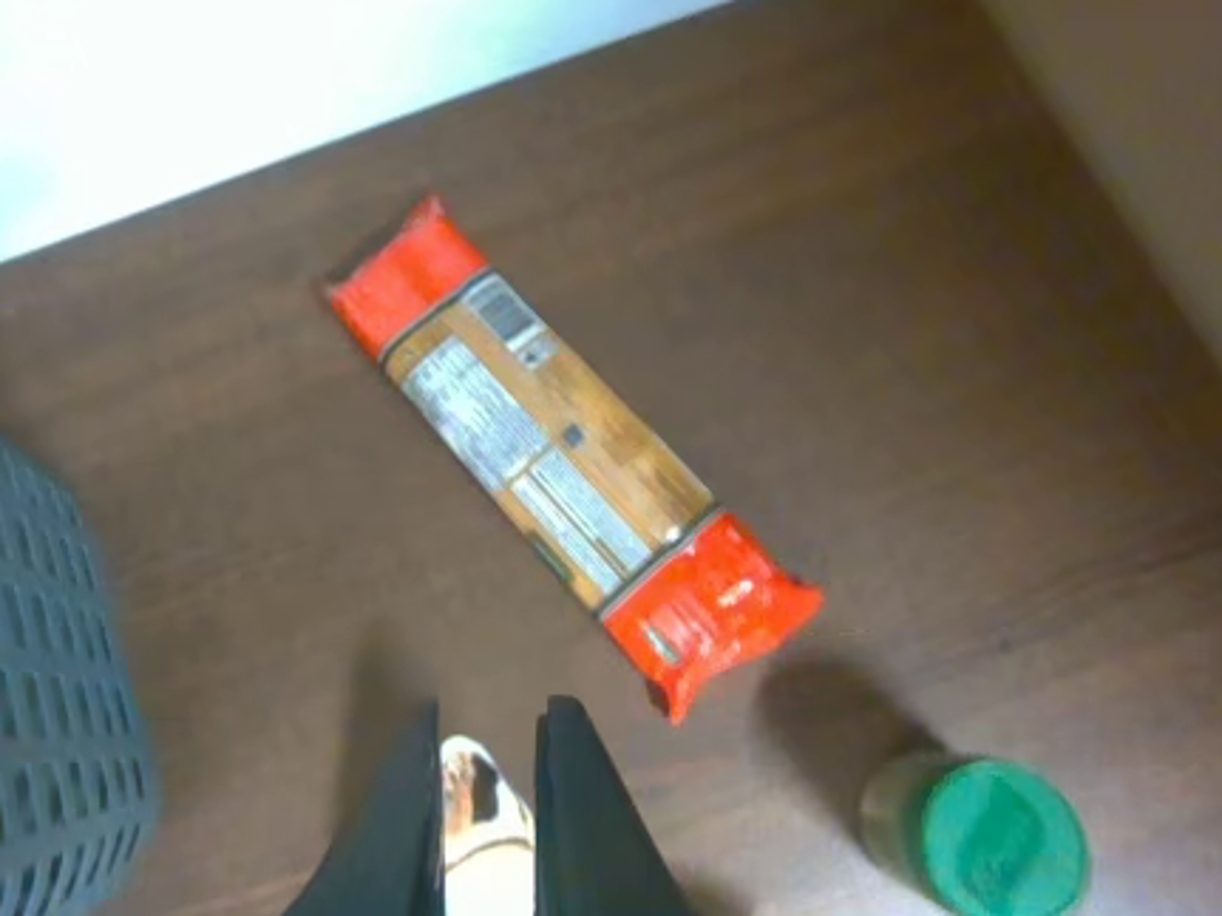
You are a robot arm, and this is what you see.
Q: Is the green-lidded jar nearer the camera than the snack bag, or is it the reverse?
Options: the snack bag | the green-lidded jar
A: the green-lidded jar
Q: Is the snack bag small enough across to fit a 0.12 m opening?
Options: Yes | No
A: Yes
Q: Measure longest side of the snack bag.
Options: 0.297 m | 0.556 m
A: 0.297 m
